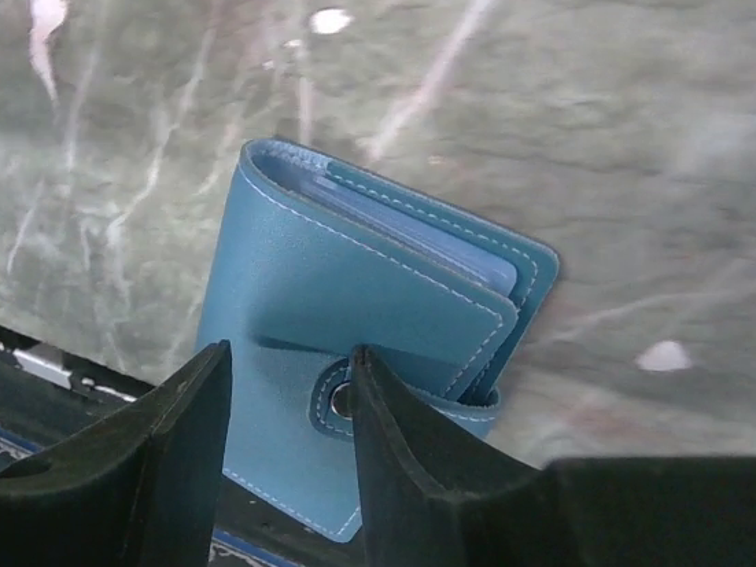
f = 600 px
Query: How far apart sideways are the gripper tips and the card holder at 354,264, and in what direction?
Result: Right: 1.6 cm
Query: How far ahead of your fingertips is the card holder at 354,264, counting only the way the gripper faces?
Result: 0.9 cm
